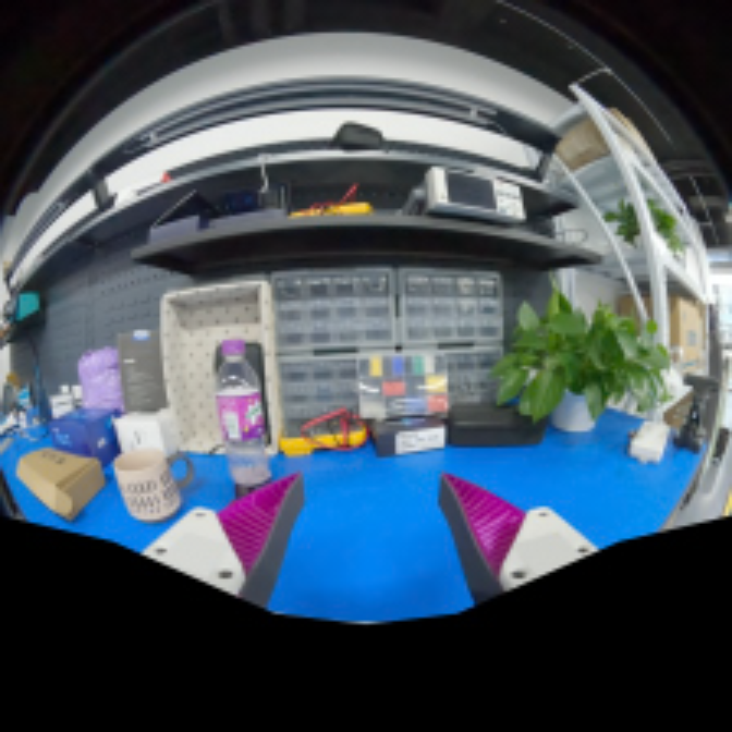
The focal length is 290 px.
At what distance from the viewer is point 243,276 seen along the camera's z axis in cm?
73.9

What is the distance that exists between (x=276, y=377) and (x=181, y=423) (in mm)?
253

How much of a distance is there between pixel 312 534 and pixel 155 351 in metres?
0.541

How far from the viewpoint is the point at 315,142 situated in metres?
0.697

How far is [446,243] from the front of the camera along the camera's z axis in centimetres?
60.8

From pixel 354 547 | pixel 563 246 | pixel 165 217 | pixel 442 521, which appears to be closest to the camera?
pixel 354 547

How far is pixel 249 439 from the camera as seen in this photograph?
32.2 cm

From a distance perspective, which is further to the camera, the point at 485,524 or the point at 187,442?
the point at 187,442

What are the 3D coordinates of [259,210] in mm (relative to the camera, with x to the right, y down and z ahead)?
(-278, -400, 626)

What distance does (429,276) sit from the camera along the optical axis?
626mm

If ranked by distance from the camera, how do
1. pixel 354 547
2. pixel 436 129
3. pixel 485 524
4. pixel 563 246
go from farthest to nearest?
pixel 436 129
pixel 563 246
pixel 354 547
pixel 485 524

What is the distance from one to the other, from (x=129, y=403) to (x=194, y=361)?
212 millimetres

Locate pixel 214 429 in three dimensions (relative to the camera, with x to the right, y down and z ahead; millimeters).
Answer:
(-365, 154, 602)

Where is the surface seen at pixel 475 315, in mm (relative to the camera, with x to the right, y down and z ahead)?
(264, -121, 656)

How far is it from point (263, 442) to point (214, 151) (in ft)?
3.215

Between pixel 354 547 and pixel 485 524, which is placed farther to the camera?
pixel 354 547

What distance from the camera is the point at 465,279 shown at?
0.639 m

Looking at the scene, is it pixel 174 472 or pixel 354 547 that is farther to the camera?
pixel 174 472

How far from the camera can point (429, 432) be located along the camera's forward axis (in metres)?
0.540

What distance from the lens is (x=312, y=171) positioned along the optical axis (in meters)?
0.595

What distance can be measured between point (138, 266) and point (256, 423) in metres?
0.834

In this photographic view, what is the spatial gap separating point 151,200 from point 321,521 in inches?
34.93

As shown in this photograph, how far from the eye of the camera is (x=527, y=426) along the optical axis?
1.617 feet
